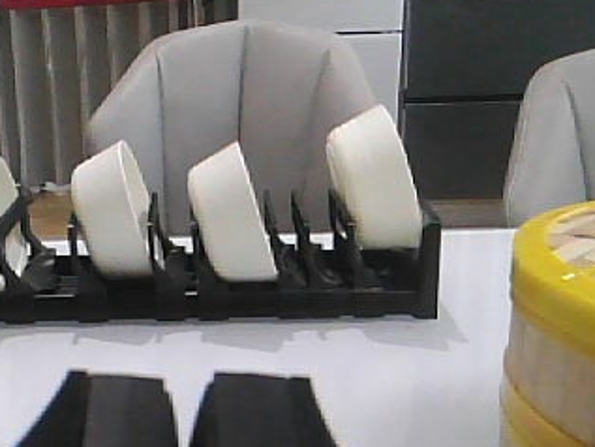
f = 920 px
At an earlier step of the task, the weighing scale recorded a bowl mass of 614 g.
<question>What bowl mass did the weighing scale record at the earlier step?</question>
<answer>The weighing scale recorded a bowl mass of 614 g.</answer>
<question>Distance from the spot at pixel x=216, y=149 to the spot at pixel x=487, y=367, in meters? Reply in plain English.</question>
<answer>Measured point to point, the spot at pixel x=487, y=367 and the spot at pixel x=216, y=149 are 1.10 m apart.</answer>
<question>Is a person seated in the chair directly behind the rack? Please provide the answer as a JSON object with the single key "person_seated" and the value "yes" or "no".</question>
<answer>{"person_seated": "no"}</answer>
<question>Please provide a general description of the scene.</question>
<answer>A rack holding several pale bowls on their sides stands on a white table, with a round banded object to its right. Upholstered chairs are visible behind the table, and the two dark fingers of the gripper appear at the bottom of the view.</answer>
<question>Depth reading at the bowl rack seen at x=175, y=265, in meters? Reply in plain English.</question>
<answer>The depth at the bowl rack seen at x=175, y=265 is 0.78 m.</answer>
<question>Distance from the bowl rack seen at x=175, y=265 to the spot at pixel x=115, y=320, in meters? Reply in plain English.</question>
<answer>The vector from the spot at pixel x=115, y=320 to the bowl rack seen at x=175, y=265 has a length of 0.08 m.</answer>
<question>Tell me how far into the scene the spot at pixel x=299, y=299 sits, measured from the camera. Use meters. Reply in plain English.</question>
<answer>The distance between the lens and the spot at pixel x=299, y=299 is 0.72 m.</answer>
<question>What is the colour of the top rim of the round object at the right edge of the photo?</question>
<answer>The top rim of the round object is yellow.</answer>
